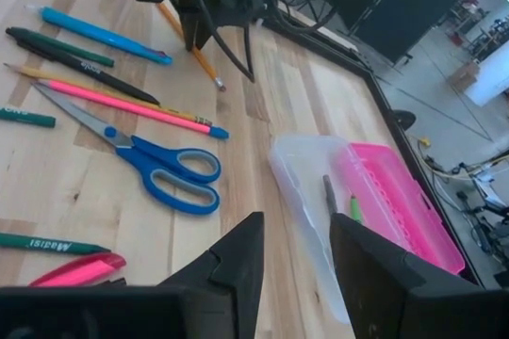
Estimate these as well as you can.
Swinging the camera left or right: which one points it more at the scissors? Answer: left
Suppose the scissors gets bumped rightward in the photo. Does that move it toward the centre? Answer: yes
